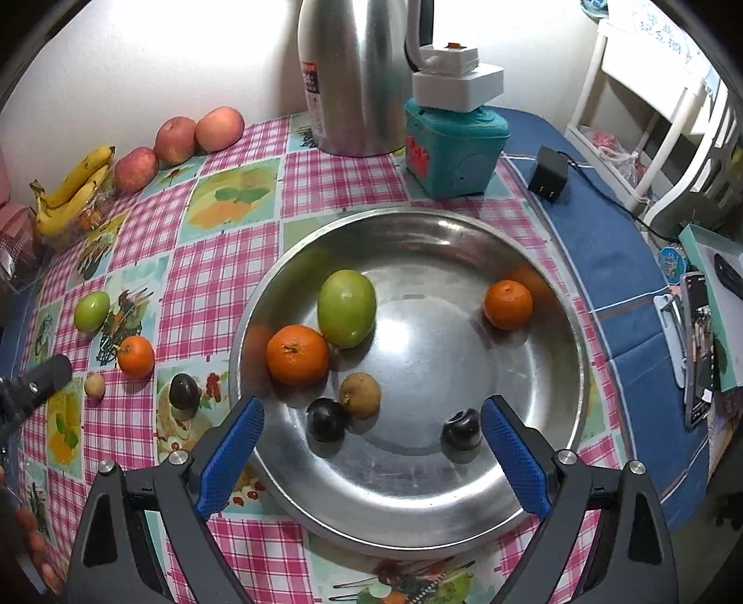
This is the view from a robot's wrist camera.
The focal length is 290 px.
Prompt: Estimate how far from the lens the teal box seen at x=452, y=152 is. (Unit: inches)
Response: Around 7.9 in.

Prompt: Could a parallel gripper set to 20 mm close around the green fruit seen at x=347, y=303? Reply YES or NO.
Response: NO.

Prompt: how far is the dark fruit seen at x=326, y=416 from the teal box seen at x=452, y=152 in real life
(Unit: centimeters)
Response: Around 22.0 cm.

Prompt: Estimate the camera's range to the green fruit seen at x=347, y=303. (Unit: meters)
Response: Around 0.172 m.

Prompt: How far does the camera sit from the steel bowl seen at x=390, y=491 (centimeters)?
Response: Around 15.6 cm.

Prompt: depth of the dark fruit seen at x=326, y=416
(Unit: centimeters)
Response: Around 15.8 cm.

